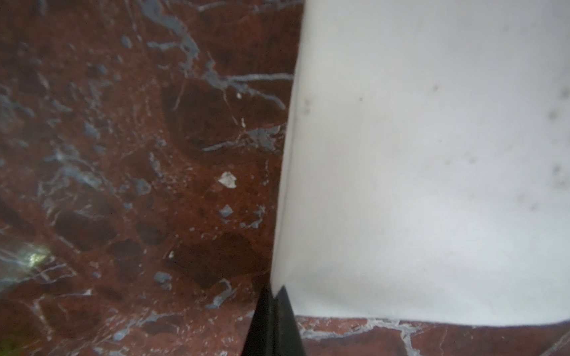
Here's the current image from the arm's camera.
Prompt: Which object, the spot at pixel <30, 223> or the spot at pixel <526, 338>, has more distance to the camera?
Response: For the spot at pixel <30, 223> versus the spot at pixel <526, 338>, the deeper object is the spot at pixel <526, 338>.

Prompt: What's the depth to the spot at pixel <278, 208>?
Response: In this image, the depth of the spot at pixel <278, 208> is roughly 8.7cm.

Prompt: From this vantage point, how far off is the spot at pixel <178, 35>?
Response: The spot at pixel <178, 35> sits 6.3cm from the camera.

